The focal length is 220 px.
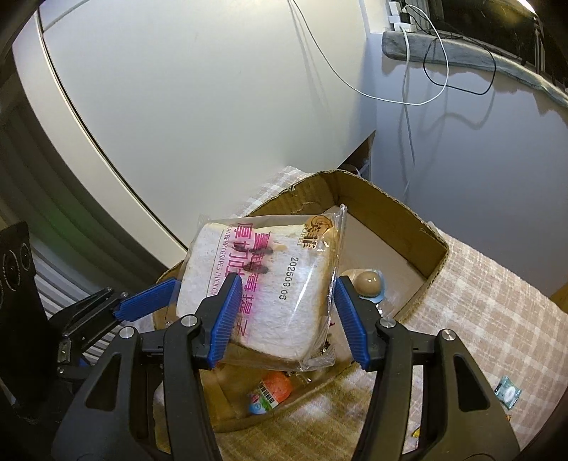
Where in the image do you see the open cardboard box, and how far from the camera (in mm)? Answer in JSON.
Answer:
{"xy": [398, 209], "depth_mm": 190}

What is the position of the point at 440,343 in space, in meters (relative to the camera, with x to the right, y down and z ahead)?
(0.057, 0.044, 0.056)

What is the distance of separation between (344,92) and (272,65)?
0.22m

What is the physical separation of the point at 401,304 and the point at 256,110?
0.32 meters

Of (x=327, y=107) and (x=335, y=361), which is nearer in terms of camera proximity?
(x=335, y=361)

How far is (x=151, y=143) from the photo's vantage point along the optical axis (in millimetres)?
211

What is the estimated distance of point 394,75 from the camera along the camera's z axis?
1.396 feet

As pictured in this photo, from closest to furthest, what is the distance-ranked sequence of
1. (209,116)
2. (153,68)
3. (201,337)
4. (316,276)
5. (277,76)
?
(201,337)
(316,276)
(153,68)
(209,116)
(277,76)

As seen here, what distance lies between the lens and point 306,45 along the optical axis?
0.963 ft

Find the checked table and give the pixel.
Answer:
(497,319)

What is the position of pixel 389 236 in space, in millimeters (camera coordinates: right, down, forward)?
(114, 13, 221)

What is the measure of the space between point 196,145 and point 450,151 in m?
0.62

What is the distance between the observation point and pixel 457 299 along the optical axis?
0.17 meters

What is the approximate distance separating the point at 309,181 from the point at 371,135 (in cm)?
51.4

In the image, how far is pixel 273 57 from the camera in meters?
0.27

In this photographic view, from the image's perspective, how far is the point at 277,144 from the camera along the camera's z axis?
0.36 meters

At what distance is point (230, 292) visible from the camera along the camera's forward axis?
98 mm

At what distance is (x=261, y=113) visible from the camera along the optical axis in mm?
308

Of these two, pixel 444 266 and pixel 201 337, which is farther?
pixel 444 266
